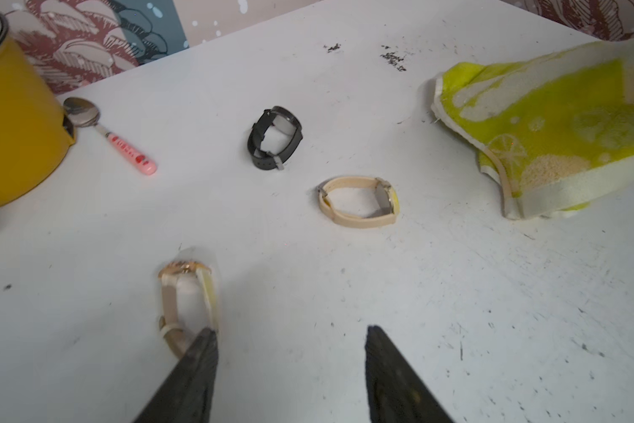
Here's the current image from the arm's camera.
- If the hand keeps moving straight where it points, how far until the fingertips are level with the black watch near (x=271, y=163)?
a. 20.8cm
b. 99.6cm
c. 45.5cm
d. 9.5cm
- a. 20.8cm
- Tool tip moves 10cm along its heading. Still short of the cream watch near (x=347, y=182) afterwards?
a. No
b. Yes
- b. Yes
- Tell the distance of the fingers tips to the yellow cloth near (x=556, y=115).
a. 45.7cm
b. 26.8cm
- b. 26.8cm
- How far should the hand move laterally to line up with the cream watch near (x=347, y=182)?
a. left 5.9cm
b. right 5.9cm
- b. right 5.9cm
- On which side, left or right, of the fingers is the black watch near (x=271, y=163)?
a. left
b. right
- a. left
